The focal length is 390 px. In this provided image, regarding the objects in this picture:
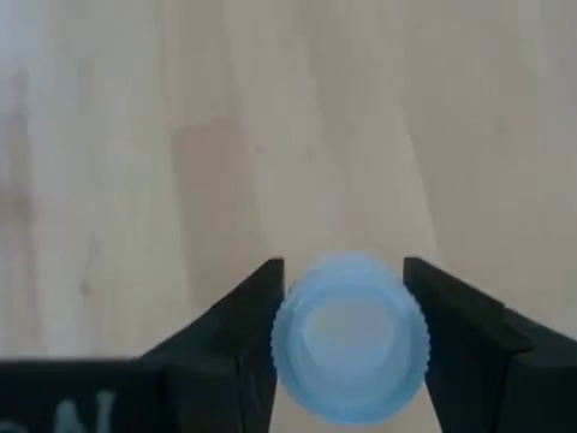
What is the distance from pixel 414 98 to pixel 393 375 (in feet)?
0.604

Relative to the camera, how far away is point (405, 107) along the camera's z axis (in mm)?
226

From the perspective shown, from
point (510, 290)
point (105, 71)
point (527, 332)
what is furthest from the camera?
point (105, 71)

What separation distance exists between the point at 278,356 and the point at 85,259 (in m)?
0.194

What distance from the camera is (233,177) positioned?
0.767 ft

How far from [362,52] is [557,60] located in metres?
0.112

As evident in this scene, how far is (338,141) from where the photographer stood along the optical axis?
0.749 feet

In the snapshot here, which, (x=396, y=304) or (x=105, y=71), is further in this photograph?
(x=105, y=71)

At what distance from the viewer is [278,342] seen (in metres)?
0.084

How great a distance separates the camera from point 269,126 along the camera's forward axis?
236 millimetres

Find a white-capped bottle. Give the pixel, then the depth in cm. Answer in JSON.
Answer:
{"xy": [349, 337], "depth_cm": 8.5}

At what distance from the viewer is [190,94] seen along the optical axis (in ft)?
0.812

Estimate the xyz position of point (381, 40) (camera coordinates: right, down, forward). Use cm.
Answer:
(5.7, -10.7, 23.6)

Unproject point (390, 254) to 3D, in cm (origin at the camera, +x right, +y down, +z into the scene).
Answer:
(5.6, 2.1, 21.3)

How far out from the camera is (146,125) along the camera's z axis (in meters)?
0.248

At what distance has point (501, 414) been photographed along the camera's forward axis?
6.4 centimetres

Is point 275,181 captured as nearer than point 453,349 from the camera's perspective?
No
